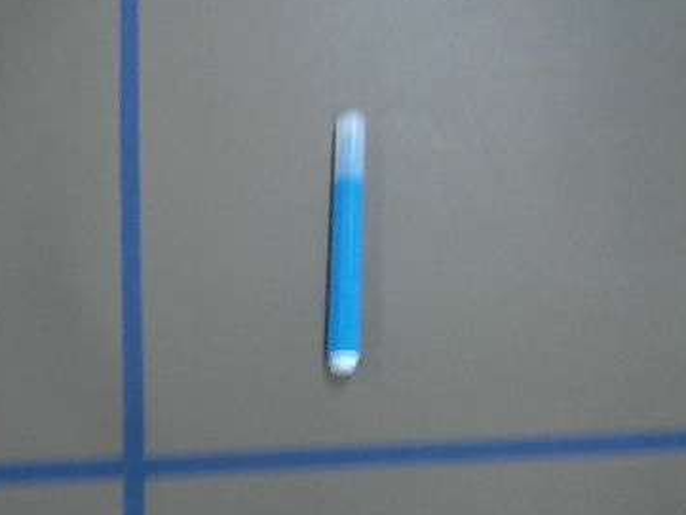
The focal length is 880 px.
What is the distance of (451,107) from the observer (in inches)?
19.51

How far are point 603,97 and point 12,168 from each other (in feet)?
1.074

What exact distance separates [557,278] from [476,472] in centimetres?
11.2

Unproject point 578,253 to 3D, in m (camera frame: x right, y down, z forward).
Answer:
(0.125, -0.002, 0.479)

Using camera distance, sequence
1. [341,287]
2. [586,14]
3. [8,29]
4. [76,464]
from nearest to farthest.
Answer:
[76,464], [341,287], [8,29], [586,14]

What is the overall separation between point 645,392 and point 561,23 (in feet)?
0.704

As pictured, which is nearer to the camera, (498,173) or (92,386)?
(92,386)

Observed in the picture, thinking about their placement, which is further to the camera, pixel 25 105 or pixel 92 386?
pixel 25 105

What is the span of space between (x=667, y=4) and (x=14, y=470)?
0.445m

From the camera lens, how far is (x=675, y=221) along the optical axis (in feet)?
1.617

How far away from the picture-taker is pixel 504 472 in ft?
1.439

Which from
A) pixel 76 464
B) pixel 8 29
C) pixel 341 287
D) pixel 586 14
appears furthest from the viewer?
pixel 586 14

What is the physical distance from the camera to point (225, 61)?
48.5 cm

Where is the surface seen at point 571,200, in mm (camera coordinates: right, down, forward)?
(123, -31, 489)

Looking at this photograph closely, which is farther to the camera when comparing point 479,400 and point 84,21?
point 84,21

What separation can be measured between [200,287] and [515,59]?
22.3 centimetres

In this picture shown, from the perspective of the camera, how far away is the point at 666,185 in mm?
499

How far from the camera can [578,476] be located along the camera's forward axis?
0.443 meters

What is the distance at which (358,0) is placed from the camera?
50.8cm

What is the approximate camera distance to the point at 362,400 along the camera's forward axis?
440mm

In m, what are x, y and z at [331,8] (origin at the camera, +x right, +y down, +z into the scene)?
(-0.007, -0.142, 0.504)

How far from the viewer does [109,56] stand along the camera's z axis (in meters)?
0.477

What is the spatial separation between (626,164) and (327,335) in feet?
0.640
